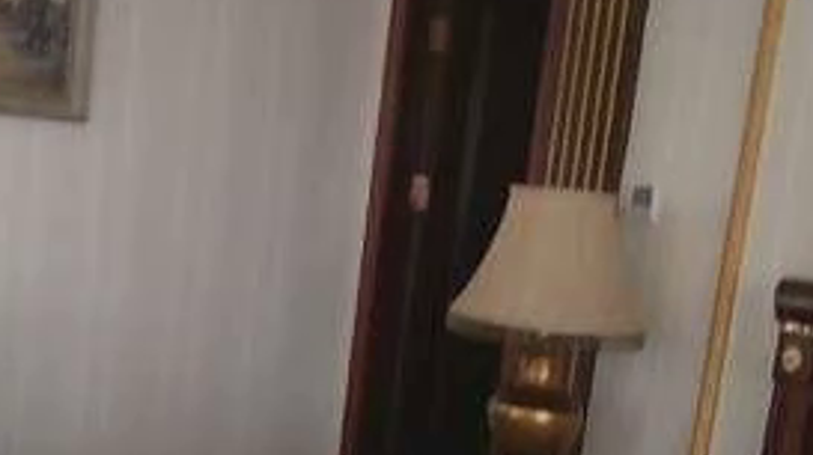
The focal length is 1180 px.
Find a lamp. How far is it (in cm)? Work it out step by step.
Pixel: (549, 281)
Edge pixels: (490, 433), (610, 193)
Span in pixels = √((610 - 490)² + (433 - 193)²) = 268 px
Actual span ≈ 57.7 cm
Distance = focal length × actual span / span in pixels = 1180 × 57.7 / 268 = 254.1 cm
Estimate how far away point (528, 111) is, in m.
3.53
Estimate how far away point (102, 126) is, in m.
3.39
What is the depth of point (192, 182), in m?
3.54
